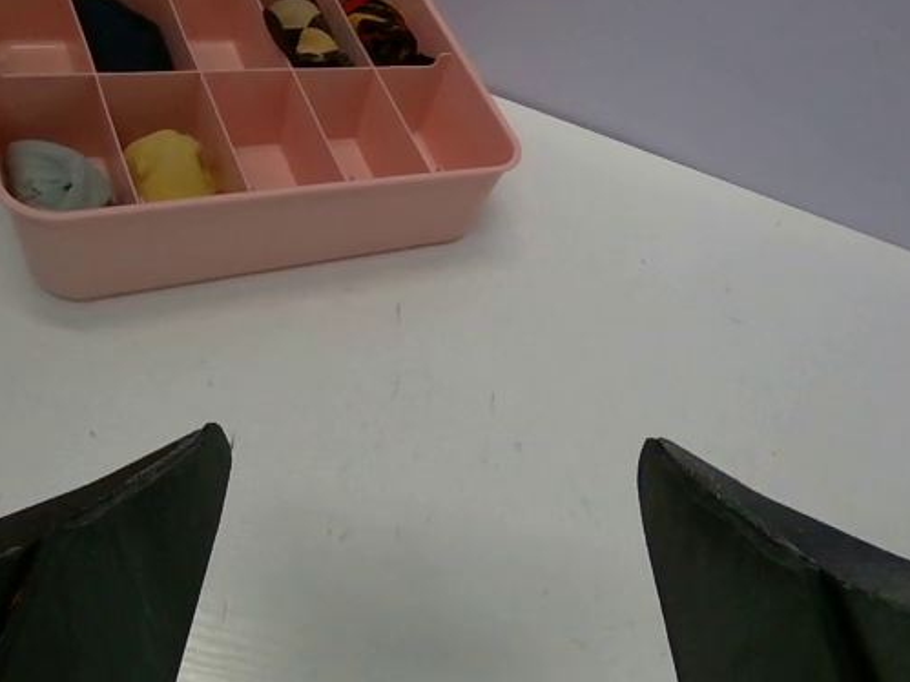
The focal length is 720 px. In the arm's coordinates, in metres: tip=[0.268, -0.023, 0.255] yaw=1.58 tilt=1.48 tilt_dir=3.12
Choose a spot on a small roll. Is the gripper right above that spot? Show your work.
Small roll: at (51, 177)
Going straight down, the gripper lands at: (274, 672)
Gap right in the picture ~ -0.166 m
Gap up in the picture ~ 0.235 m
Picture right, in the arm's axes = (cos(yaw), sin(yaw)) = (cos(1.58), sin(1.58)) = (-0.009, 1.000)
Picture up, in the arm's axes = (-sin(yaw), cos(yaw)) = (-1.000, -0.009)
Move = gap right * picture right + gap up * picture up = -0.166 * (-0.009, 1.000) + 0.235 * (-1.000, -0.009) = (-0.234, -0.168) m
Target = tip + move = (0.268, -0.023) + (-0.234, -0.168) = (0.034, -0.191) m
Length of the move = sqrt((-0.234)**2 + (-0.168)**2) = 0.288 m
Lined up (within 0.02 m)? 0.288 >= 0.02, so no
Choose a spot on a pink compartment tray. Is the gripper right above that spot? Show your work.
Pink compartment tray: at (363, 159)
Going straight down, the gripper lands at: (274, 672)
Gap right in the picture ~ 0.008 m
Gap up in the picture ~ 0.360 m
Picture right, in the arm's axes = (cos(yaw), sin(yaw)) = (cos(1.58), sin(1.58)) = (-0.009, 1.000)
Picture up, in the arm's axes = (-sin(yaw), cos(yaw)) = (-1.000, -0.009)
Move = gap right * picture right + gap up * picture up = 0.008 * (-0.009, 1.000) + 0.360 * (-1.000, -0.009) = (-0.360, 0.005) m
Target = tip + move = (0.268, -0.023) + (-0.360, 0.005) = (-0.092, -0.018) m
Length of the move = sqrt((-0.360)**2 + 0.005**2) = 0.360 m
Lined up (within 0.02 m)? 0.360 >= 0.02, so no
